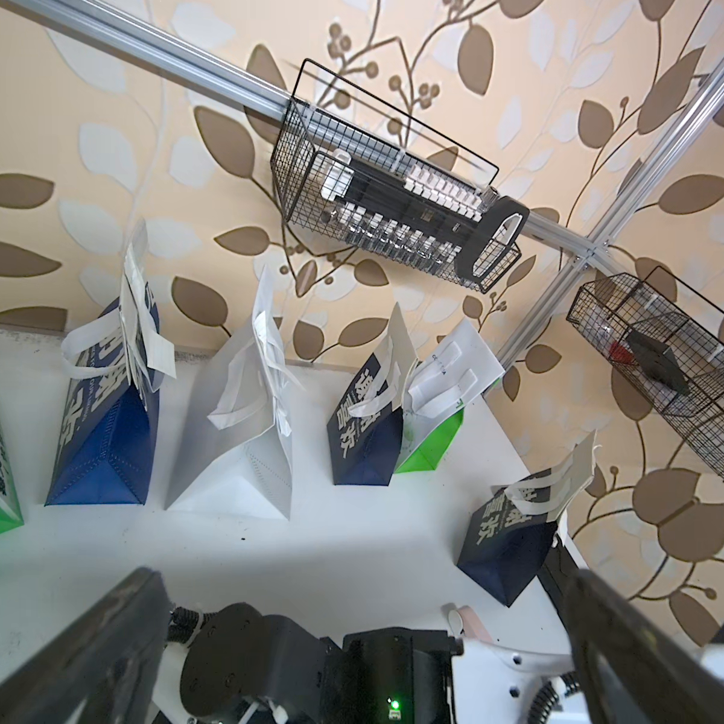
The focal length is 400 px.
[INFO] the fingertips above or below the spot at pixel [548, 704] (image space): above
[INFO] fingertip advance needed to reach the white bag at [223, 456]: 327 millimetres
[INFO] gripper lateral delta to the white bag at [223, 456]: 171 millimetres to the left
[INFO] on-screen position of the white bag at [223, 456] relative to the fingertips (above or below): above
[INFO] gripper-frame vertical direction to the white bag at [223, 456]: down
